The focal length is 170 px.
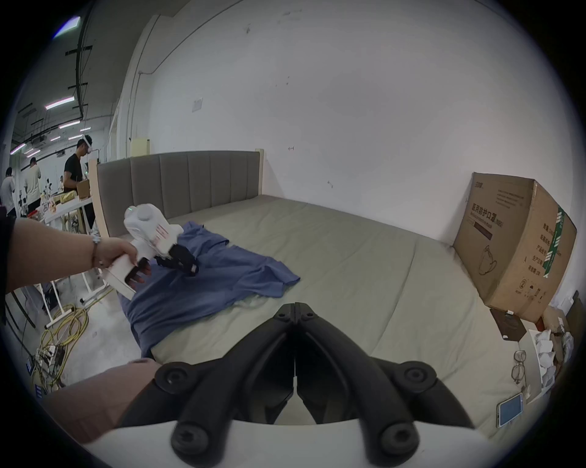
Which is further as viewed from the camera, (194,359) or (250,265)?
(250,265)

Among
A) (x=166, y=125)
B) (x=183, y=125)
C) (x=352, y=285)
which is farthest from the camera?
(x=166, y=125)

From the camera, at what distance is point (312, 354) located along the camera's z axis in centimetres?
7.2

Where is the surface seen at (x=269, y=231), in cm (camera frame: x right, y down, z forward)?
(-10.1, -1.2, 73.7)

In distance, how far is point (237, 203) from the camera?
1110 mm

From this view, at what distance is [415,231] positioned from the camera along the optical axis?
93.6cm

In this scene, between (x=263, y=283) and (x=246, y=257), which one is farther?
(x=246, y=257)

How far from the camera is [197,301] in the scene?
0.349 metres

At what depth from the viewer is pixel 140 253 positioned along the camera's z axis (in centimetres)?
28.4

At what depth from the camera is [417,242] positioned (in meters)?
0.785

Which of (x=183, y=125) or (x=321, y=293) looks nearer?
(x=321, y=293)

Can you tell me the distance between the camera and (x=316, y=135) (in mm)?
1065

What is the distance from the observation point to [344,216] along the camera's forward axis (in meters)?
1.035

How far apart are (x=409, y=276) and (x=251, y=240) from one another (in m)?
0.597

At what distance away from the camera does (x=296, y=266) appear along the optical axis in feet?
1.729

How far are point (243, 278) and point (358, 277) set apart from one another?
337mm

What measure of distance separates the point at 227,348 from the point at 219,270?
0.755 feet

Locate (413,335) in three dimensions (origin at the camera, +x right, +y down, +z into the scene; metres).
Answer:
(0.280, 0.235, 0.294)

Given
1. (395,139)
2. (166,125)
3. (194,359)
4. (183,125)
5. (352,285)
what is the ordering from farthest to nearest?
(166,125) → (183,125) → (395,139) → (352,285) → (194,359)

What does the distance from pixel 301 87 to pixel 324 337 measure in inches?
56.59

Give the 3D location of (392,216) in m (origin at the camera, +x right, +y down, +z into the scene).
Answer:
(0.637, -0.117, 0.994)

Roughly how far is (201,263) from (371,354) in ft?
1.606

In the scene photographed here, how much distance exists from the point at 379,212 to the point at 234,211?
900mm
